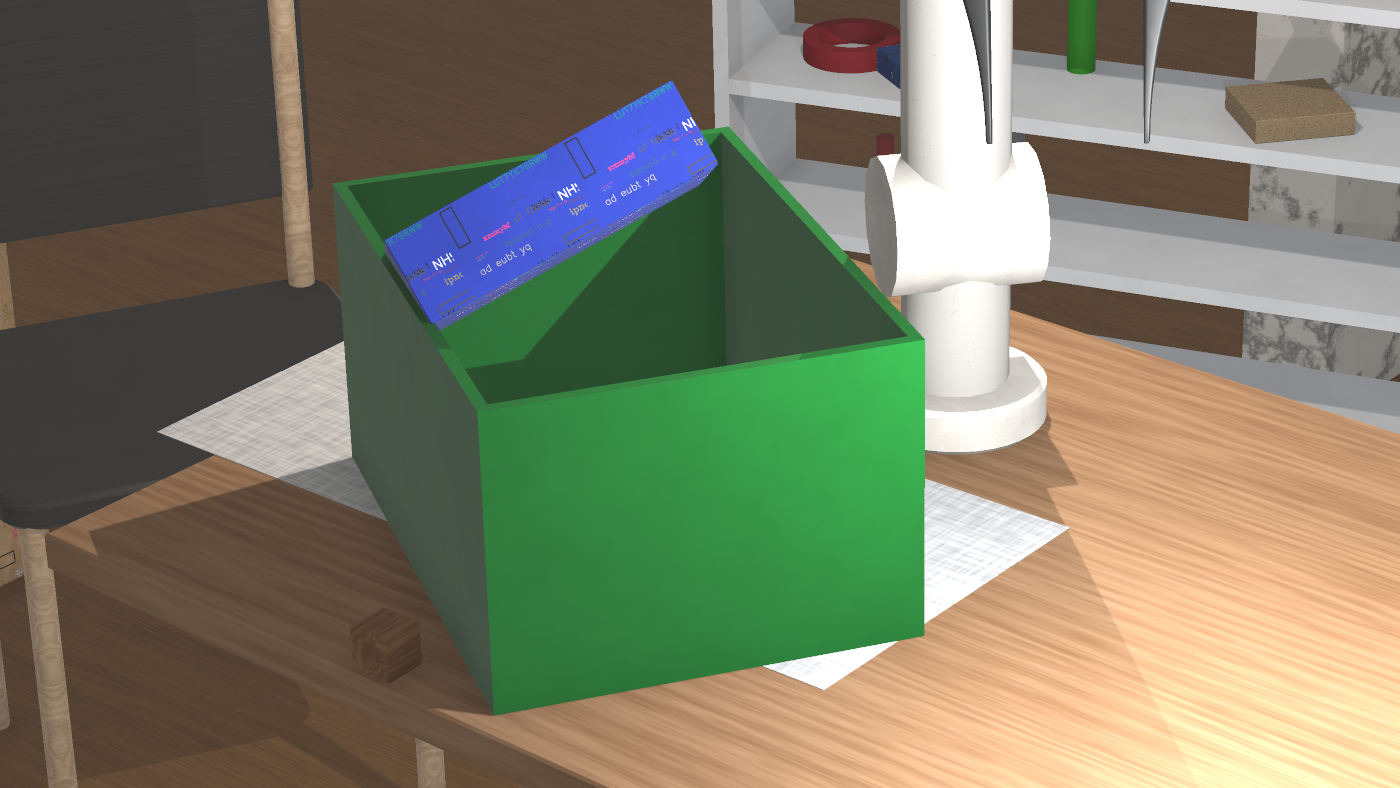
**Find the depth of the box at 551,206.
(1) 3.8 ft (2) 8.0 ft**
2

**How far is the spot at pixel 525,644 from me, looking through this camera?
(1) 20.0 ft (2) 7.9 ft (3) 12.6 ft (4) 31.9 ft**
2

**What's the range from the camera to the spot at pixel 865,489?
(1) 3.8 ft (2) 35.5 ft (3) 8.0 ft (4) 16.8 ft**
3

